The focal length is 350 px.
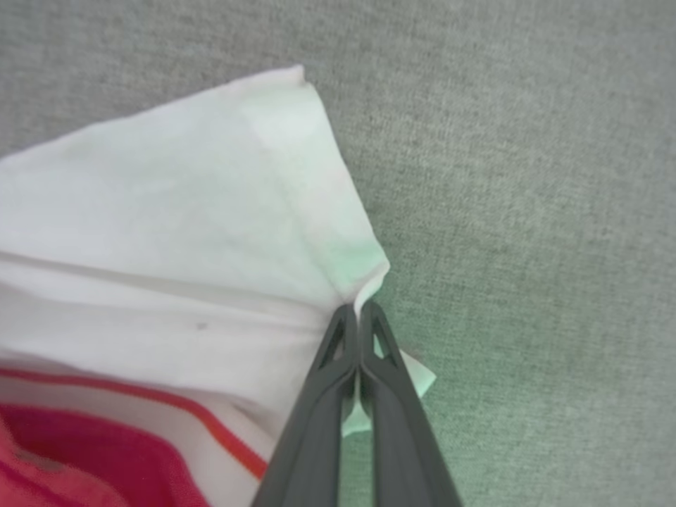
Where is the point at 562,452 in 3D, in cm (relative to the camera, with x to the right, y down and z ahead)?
(8.4, 7.5, 12.6)

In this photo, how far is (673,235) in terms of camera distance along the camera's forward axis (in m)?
0.13

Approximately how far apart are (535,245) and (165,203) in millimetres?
118

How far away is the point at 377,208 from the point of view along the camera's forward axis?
0.11 m

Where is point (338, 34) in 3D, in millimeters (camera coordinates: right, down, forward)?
(0, -67, 106)

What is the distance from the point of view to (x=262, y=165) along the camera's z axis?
95 mm

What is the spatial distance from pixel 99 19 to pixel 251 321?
3.71 inches

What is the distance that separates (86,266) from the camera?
9.5 cm

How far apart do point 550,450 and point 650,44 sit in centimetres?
16.1

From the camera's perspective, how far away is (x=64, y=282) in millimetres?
94

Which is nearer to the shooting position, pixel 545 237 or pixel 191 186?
pixel 191 186

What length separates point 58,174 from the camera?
90 mm

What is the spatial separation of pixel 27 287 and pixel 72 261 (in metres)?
0.01

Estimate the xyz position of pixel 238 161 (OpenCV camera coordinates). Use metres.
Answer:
(-0.027, -0.025, 0.095)

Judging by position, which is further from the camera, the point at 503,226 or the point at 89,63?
the point at 503,226

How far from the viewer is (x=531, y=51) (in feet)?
0.38

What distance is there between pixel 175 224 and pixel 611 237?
14.9cm

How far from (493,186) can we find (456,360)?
60 mm

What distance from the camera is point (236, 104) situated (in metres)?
0.09

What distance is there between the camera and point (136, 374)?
9.8 cm
